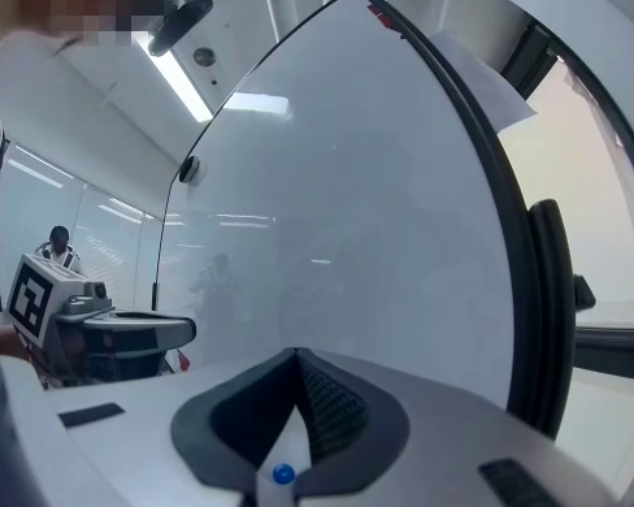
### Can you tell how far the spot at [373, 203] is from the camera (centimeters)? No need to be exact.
17 centimeters.

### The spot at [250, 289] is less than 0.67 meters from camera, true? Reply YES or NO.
YES.

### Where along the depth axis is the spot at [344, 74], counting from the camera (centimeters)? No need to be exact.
21 centimeters.

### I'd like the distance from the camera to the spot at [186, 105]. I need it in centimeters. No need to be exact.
140 centimeters.

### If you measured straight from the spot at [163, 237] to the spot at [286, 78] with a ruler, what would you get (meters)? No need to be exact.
0.96 meters.

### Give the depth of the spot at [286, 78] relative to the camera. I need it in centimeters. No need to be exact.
30 centimeters.

